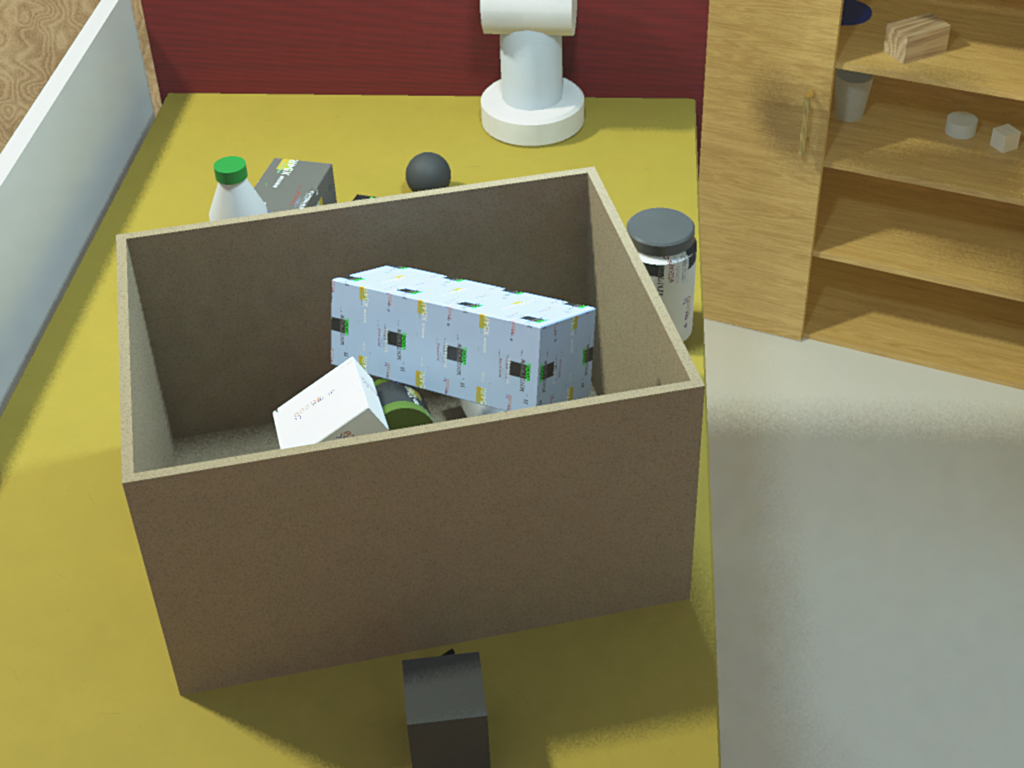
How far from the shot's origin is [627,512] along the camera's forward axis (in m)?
1.092

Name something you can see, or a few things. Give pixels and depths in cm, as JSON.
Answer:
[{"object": "ball", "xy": [427, 172], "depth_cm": 159.6}, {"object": "block", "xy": [446, 712], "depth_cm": 101.0}]

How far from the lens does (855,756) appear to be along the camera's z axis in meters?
2.002

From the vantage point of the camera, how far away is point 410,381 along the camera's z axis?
3.680 feet

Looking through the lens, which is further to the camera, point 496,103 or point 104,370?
point 496,103

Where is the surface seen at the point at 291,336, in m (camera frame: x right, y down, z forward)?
(-0.192, -0.041, 1.288)

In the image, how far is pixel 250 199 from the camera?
138.3 cm

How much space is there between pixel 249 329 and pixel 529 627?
35.9 centimetres

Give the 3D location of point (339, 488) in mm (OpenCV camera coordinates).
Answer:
(-118, 72, 1015)

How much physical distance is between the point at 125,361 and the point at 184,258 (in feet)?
0.559

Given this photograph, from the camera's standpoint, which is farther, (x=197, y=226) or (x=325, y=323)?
(x=325, y=323)

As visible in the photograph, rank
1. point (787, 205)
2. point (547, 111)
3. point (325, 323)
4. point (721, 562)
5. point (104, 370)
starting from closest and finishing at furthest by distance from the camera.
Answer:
1. point (325, 323)
2. point (104, 370)
3. point (547, 111)
4. point (721, 562)
5. point (787, 205)

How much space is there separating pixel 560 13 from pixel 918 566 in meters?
1.105

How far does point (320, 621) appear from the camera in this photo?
3.587ft

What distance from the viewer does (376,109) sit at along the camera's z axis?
5.864 feet

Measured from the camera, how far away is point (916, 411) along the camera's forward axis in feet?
8.336

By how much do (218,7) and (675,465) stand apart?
0.970 metres

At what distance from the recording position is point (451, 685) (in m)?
1.028
